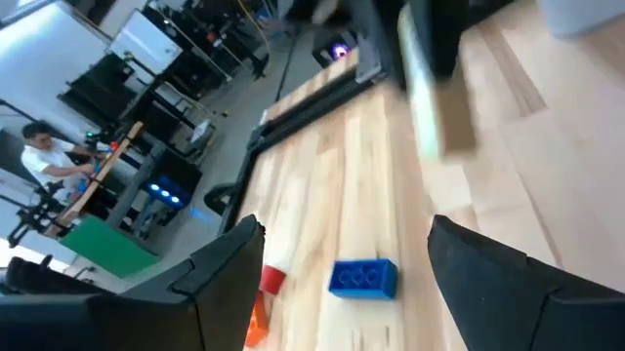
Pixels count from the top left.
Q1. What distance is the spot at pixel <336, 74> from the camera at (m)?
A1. 0.675m

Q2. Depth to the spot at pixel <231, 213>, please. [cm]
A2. 59.7cm

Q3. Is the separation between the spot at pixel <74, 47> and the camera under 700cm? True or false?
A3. True

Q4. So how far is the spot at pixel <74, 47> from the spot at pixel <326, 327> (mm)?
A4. 5697mm

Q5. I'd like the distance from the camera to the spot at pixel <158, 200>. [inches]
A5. 143.4in

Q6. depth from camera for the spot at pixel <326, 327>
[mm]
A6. 320mm

